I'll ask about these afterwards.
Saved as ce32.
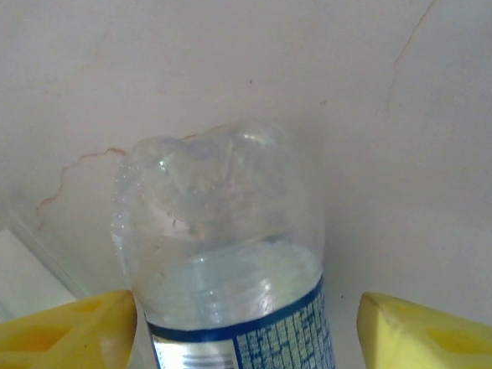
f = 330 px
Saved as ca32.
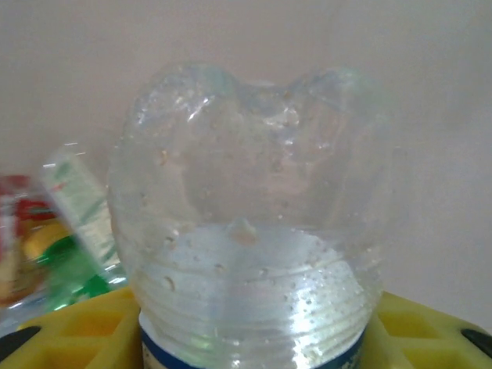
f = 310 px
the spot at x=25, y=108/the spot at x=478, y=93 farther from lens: The spot at x=25, y=108
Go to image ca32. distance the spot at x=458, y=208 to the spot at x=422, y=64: 9.1 cm
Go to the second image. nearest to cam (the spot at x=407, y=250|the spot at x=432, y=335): The spot at x=432, y=335
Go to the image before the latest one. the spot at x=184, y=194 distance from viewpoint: 11.9 cm
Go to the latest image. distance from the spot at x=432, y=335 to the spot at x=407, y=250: 14.3 cm
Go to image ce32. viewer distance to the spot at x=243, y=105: 12.6 cm
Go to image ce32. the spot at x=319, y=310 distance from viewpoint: 8.6 cm
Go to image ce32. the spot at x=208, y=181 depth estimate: 12.2 cm
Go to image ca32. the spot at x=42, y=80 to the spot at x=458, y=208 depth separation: 9.3 cm
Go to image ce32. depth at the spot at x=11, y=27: 13.3 cm
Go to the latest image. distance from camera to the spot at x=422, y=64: 19.1 cm
